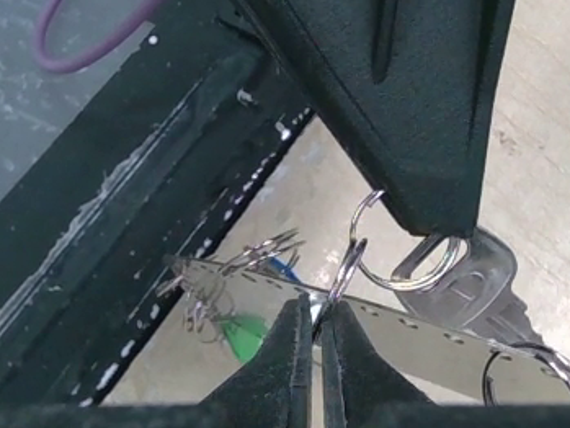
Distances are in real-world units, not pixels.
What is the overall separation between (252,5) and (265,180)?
0.735ft

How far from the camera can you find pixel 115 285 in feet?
1.150

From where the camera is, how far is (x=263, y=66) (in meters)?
0.387

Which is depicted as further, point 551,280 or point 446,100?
point 551,280

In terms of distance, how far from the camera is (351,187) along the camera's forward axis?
35.1cm

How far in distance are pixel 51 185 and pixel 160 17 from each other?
0.385ft

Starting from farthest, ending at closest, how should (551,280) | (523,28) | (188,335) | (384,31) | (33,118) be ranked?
(33,118), (523,28), (188,335), (551,280), (384,31)

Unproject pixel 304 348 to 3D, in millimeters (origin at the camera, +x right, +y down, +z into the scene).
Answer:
(3, 21, 114)

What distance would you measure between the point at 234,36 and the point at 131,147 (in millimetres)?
86

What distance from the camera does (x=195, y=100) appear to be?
0.386 meters

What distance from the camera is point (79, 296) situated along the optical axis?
0.351 metres

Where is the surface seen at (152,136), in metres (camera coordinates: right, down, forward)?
(-0.070, -0.042, 0.380)

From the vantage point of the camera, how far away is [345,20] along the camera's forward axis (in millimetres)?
136

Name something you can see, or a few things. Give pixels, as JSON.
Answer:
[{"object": "green tag", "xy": [244, 337]}, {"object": "silver key", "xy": [474, 280]}]

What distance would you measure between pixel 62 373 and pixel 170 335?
0.052 m

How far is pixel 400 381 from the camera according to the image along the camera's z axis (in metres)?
0.098

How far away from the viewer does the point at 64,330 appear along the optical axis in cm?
34.5

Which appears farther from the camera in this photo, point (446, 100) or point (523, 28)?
point (523, 28)
